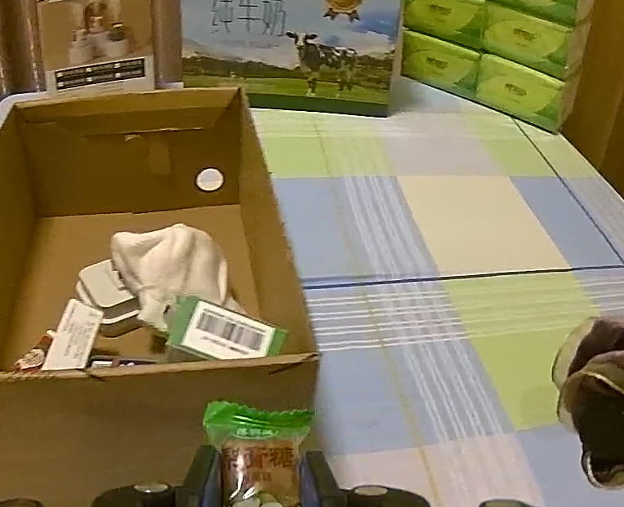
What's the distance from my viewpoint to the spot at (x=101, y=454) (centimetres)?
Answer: 29.5 cm
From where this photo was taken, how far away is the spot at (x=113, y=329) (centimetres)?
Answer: 45.0 cm
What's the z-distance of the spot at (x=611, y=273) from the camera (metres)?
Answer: 0.583 m
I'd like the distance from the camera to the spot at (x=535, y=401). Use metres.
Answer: 0.442 m
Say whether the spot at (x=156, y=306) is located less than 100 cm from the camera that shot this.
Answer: yes
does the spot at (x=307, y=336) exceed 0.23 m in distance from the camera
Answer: yes
